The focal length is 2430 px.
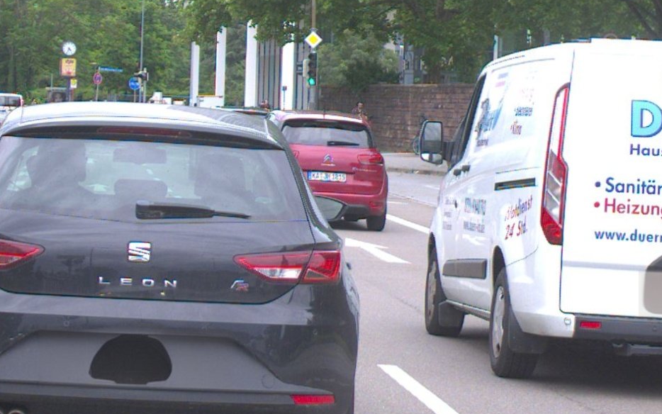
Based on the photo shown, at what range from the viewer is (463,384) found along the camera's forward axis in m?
13.6

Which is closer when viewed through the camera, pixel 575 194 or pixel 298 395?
pixel 298 395

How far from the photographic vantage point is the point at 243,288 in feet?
27.4

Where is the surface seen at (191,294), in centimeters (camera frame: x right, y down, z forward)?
(-48, 30, 836)

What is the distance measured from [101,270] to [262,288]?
0.56 meters

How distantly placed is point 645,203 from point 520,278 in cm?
145

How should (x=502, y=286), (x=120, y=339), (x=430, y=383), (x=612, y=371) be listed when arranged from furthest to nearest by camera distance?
(x=502, y=286) > (x=430, y=383) > (x=612, y=371) > (x=120, y=339)

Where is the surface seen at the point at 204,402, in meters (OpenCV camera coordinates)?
(-0.43, 0.67, 8.35)

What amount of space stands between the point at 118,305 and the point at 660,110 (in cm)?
527

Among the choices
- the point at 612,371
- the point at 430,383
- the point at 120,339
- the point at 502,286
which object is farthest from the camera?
the point at 502,286

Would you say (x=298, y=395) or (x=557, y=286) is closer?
(x=298, y=395)

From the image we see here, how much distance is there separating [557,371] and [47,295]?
221 inches

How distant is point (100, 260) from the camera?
8395mm

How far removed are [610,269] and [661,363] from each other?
0.55 m

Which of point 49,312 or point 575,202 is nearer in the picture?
point 49,312

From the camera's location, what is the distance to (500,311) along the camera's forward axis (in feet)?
49.6

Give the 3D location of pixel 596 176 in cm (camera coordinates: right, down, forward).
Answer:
(142, -16, 1300)

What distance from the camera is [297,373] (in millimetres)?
8430

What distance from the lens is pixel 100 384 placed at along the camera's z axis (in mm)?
8304

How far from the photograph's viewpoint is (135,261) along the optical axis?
8.39 meters

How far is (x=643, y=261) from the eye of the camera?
42.2ft

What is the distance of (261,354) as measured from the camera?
27.4 ft

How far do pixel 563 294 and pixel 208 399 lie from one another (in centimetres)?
498
